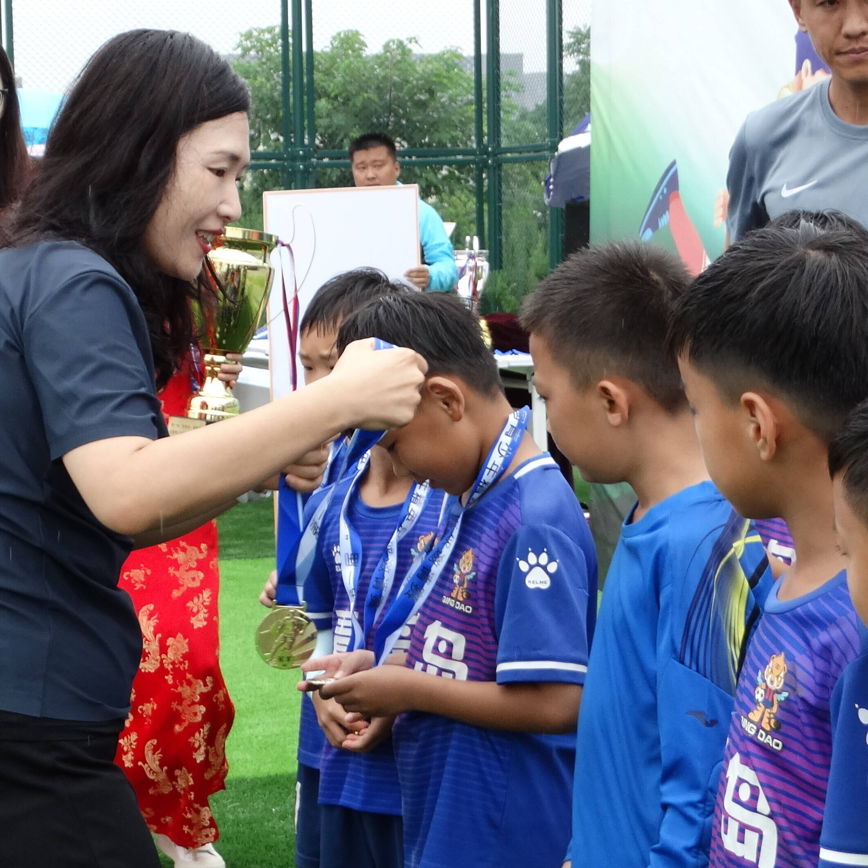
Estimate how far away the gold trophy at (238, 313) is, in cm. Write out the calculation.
Endpoints: (245, 228), (206, 422)
True size ~ 28.7 cm
Size in the image = sqrt((245 - 206)**2 + (422 - 228)**2) = 198 px
Focal length ~ 1660 px
Depth = focal length * true size / size in the image = 1660 * 28.7 / 198 = 240.6 cm
